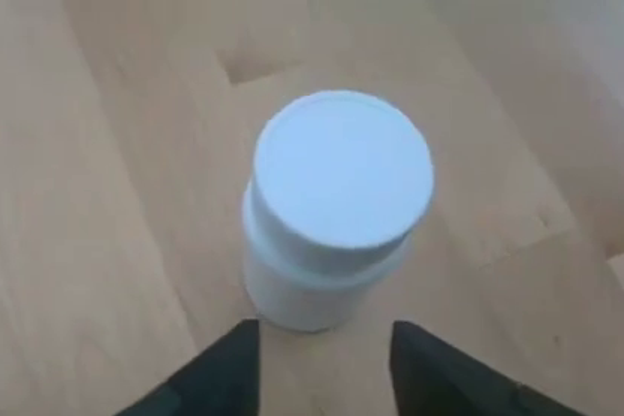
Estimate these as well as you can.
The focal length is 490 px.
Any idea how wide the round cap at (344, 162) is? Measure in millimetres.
34 mm
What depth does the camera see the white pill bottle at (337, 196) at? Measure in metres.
0.091 m
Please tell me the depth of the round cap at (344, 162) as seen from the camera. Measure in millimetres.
94 mm
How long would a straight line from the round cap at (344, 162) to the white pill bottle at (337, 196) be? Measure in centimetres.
0.8 cm
